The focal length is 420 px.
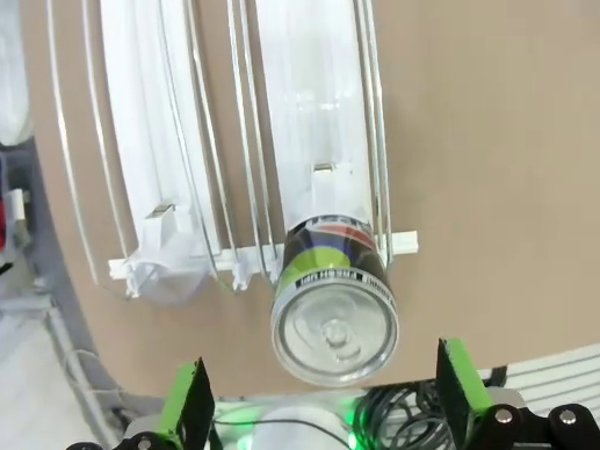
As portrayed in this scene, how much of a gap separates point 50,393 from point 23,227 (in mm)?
647

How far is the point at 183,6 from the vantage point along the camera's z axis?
0.258m

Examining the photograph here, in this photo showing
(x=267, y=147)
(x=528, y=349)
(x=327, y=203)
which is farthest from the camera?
(x=528, y=349)

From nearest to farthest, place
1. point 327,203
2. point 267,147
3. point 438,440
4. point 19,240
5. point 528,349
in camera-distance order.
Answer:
point 327,203 → point 267,147 → point 528,349 → point 438,440 → point 19,240

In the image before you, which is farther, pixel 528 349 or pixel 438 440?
pixel 438 440

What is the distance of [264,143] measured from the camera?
290mm

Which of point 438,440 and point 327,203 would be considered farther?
point 438,440

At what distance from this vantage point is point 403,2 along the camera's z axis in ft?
0.845

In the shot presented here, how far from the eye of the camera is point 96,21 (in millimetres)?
265

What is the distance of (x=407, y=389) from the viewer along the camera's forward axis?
49.6 cm

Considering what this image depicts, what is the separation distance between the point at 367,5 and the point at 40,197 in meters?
1.400

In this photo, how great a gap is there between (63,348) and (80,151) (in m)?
1.472

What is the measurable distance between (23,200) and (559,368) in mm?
1501

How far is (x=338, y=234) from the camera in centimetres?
20.7

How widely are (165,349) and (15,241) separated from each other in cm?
120.6

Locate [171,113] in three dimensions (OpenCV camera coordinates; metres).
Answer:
(-0.091, -0.079, 0.282)

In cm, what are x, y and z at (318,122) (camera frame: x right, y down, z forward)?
(1.3, -7.0, 28.0)

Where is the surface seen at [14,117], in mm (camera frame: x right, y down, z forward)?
(-555, -209, 669)

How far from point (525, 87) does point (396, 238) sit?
0.153 m

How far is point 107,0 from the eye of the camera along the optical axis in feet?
0.839

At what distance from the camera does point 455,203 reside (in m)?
0.303

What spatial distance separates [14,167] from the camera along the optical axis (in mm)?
1245

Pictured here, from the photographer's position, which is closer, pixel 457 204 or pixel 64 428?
pixel 457 204
